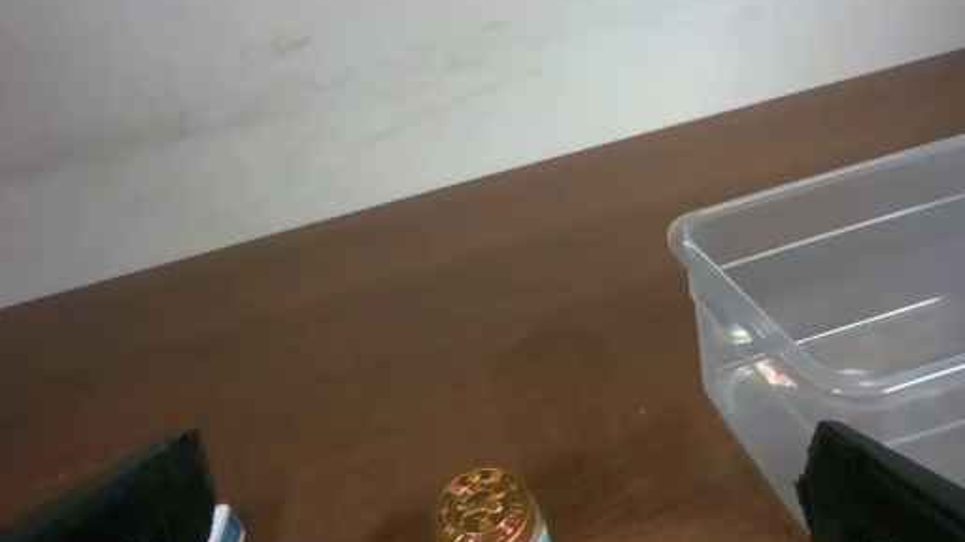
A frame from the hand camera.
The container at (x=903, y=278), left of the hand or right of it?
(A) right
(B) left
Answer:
A
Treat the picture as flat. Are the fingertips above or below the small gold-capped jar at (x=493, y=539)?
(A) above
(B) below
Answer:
A
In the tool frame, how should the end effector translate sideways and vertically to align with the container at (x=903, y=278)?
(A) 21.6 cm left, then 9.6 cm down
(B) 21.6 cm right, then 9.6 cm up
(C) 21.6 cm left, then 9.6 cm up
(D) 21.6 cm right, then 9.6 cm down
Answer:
D
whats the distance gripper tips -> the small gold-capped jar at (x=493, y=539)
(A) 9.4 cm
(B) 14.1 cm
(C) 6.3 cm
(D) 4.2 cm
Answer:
B
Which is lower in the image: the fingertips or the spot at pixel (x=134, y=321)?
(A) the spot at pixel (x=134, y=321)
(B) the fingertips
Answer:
B
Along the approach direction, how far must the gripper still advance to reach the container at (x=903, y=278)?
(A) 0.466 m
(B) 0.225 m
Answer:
B
